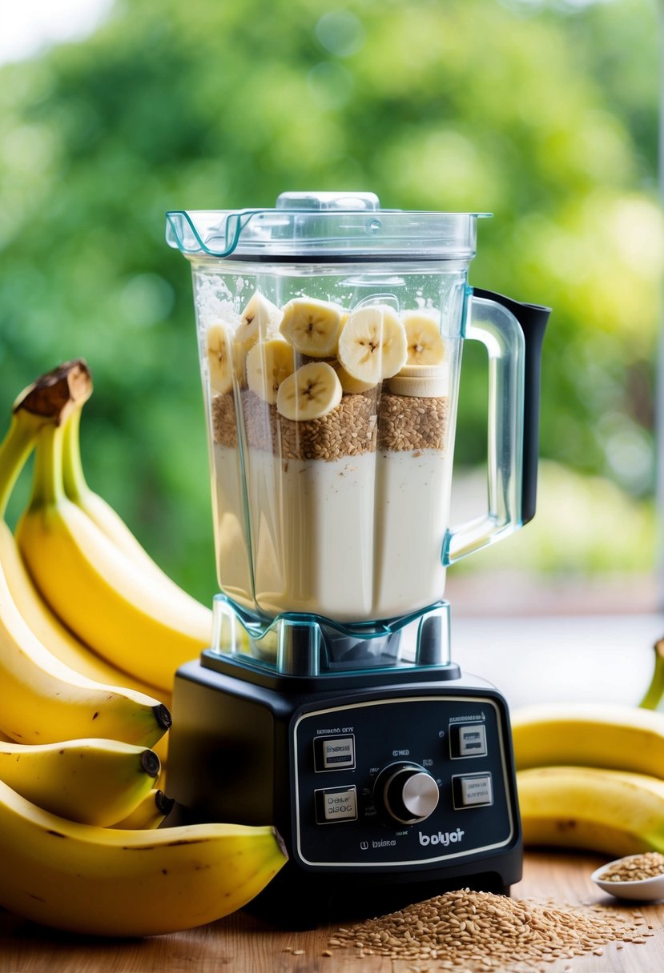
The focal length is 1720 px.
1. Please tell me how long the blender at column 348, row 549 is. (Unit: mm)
Measured along its longest side, the blender at column 348, row 549 is about 409 millimeters.
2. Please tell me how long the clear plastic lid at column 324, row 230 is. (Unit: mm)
Measured along its longest side, the clear plastic lid at column 324, row 230 is about 172 millimeters.
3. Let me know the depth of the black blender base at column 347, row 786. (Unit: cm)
The camera sees the black blender base at column 347, row 786 at a depth of 95.7 centimeters.
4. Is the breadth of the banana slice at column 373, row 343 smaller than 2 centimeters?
No.
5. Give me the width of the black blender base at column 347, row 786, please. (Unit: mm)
The breadth of the black blender base at column 347, row 786 is about 202 millimeters.
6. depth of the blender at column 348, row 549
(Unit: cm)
The blender at column 348, row 549 appears at a camera distance of 97.6 centimeters.
